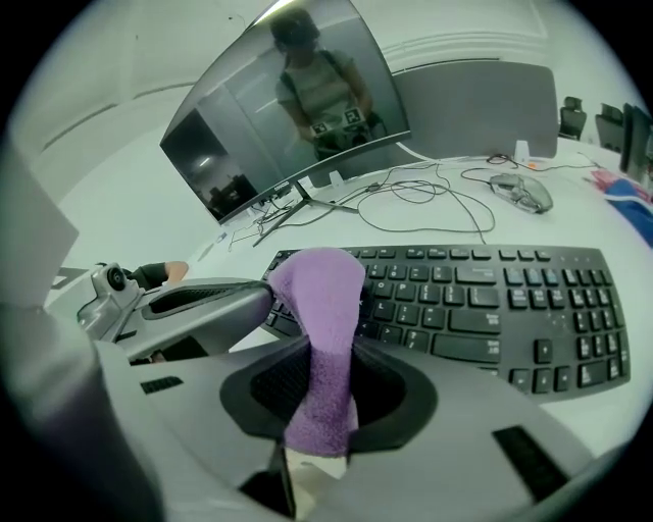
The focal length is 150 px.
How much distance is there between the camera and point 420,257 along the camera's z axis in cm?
13.1

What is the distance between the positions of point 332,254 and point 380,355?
3.09 inches

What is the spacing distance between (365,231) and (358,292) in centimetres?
16.1

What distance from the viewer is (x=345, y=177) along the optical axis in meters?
0.50

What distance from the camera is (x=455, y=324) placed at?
0.09 meters

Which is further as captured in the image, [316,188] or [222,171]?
[316,188]

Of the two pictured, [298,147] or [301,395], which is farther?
[298,147]

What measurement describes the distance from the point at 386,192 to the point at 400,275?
26.8 cm

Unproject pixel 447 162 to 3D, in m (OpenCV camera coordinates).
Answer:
(0.308, -0.259, 0.302)

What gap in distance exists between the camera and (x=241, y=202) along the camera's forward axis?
1.336 feet

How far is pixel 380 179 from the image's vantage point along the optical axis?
1.280 feet

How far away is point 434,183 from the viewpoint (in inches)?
10.59

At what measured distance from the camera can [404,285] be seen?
0.401 ft

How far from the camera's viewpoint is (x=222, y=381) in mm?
39

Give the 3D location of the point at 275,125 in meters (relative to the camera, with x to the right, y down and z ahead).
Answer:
(-0.114, -0.289, 0.255)

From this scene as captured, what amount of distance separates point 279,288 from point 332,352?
68 millimetres

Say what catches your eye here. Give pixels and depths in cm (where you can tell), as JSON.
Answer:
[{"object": "keyboard", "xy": [480, 306]}, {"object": "cloth", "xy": [315, 296], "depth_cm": 11.1}]

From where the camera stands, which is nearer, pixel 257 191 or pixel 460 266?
pixel 460 266
